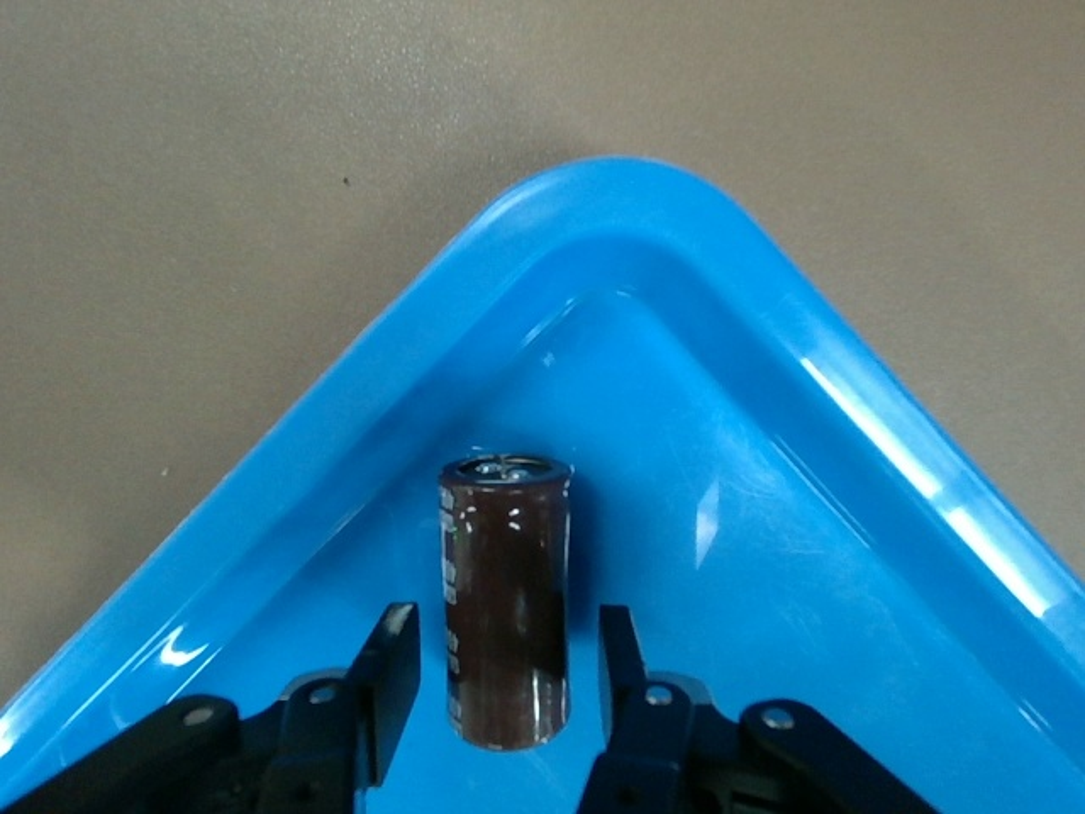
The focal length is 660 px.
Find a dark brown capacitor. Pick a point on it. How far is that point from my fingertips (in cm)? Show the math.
Where the fingertips would meet: at (506, 662), depth: about 16.4 cm
Dark brown capacitor: at (504, 594), depth: about 13.9 cm
Ahead = object depth - fingertip depth = 13.9 - 16.4 = -2.5 cm
Right of the fingertips: about 0.1 cm
Down from the fingertips: about -2.4 cm
Distance = sqrt(ahead^2 + right^2 + down^2) = sqrt((-2.5)^2 + 0.1^2 + (-2.4)^2) = 3.5 cm
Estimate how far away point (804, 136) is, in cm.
14.9
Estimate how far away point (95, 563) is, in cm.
17.7
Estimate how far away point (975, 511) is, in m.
0.128
